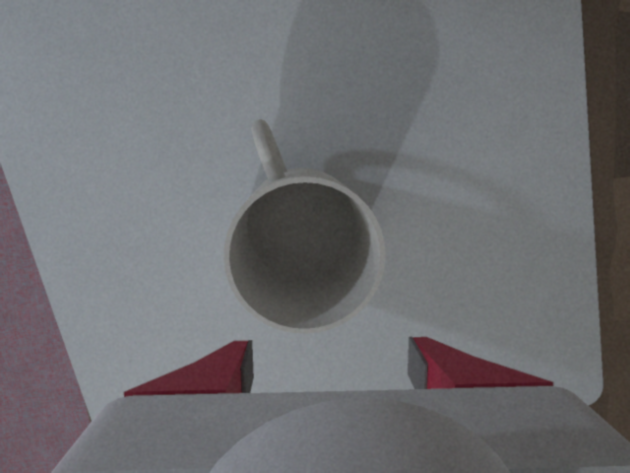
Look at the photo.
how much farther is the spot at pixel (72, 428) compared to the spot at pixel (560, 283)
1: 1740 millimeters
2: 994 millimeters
2
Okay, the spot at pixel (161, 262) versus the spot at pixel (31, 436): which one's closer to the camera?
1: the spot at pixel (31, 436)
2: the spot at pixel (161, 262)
2
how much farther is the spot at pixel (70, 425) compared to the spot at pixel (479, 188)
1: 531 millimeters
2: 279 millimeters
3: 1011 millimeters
3
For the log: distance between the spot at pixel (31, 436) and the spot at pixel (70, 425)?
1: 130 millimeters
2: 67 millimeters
1
